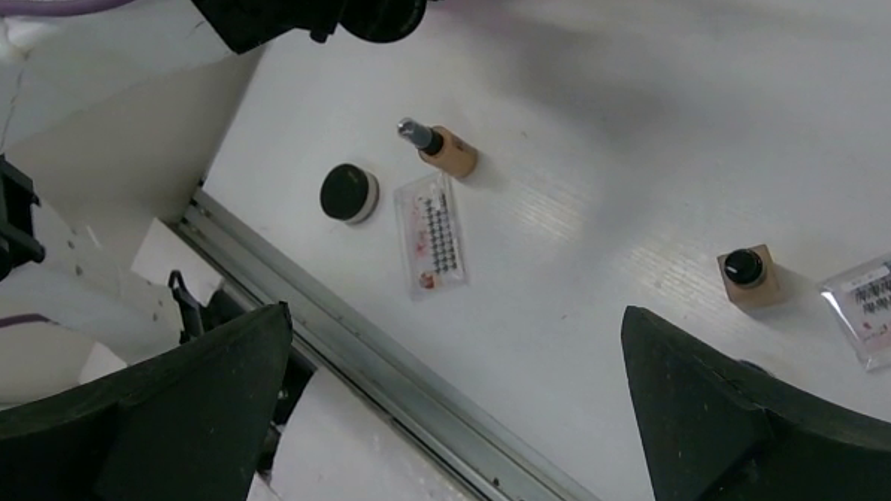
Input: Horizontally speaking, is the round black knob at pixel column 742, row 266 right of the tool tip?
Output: Yes
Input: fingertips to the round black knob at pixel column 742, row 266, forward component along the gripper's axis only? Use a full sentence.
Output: Counting only the direction the gripper points, the round black knob at pixel column 742, row 266 is ahead of the jaw tips by 5.3 inches.
